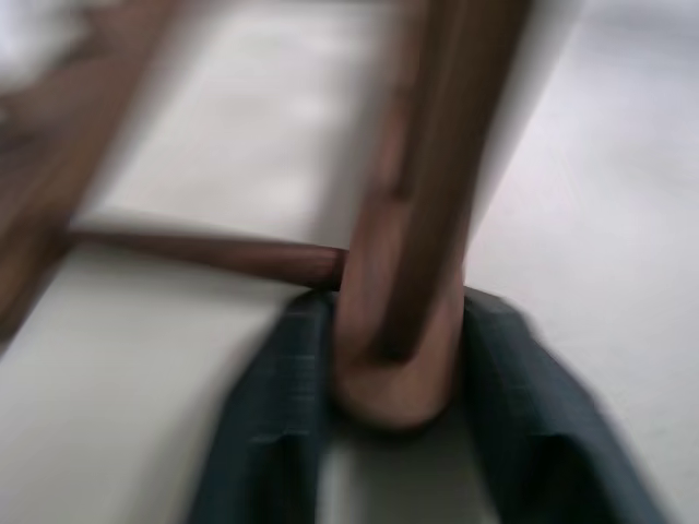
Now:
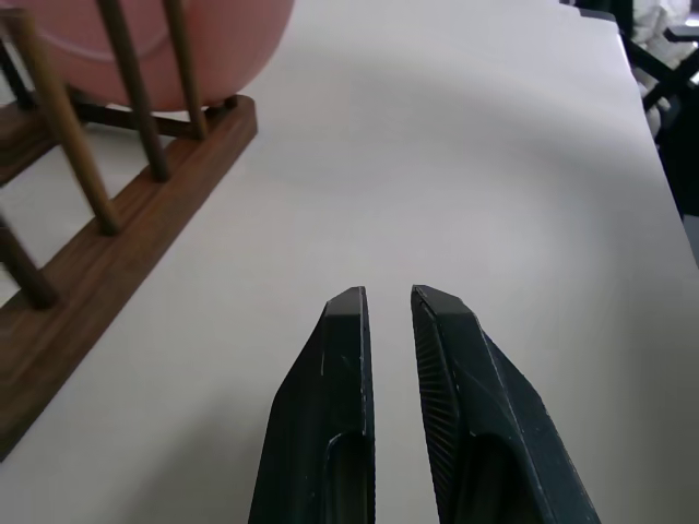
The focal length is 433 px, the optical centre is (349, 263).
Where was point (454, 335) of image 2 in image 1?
on the gripper
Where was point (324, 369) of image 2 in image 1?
on the gripper
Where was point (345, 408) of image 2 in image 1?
on the gripper
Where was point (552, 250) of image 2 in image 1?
out of view
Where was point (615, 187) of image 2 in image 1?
out of view
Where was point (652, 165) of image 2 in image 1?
out of view
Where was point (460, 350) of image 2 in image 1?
on the gripper
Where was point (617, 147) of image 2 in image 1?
out of view
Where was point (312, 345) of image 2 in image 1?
on the gripper
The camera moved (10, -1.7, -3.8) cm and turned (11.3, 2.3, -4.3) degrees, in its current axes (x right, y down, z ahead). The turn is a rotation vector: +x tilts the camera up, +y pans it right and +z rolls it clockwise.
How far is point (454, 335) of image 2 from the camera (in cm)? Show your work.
In image 1: it moves with the camera, so can't triangulate
Estimated depth: about 7.3 cm
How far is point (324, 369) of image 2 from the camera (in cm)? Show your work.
In image 1: it moves with the camera, so can't triangulate
Estimated depth: about 6.9 cm
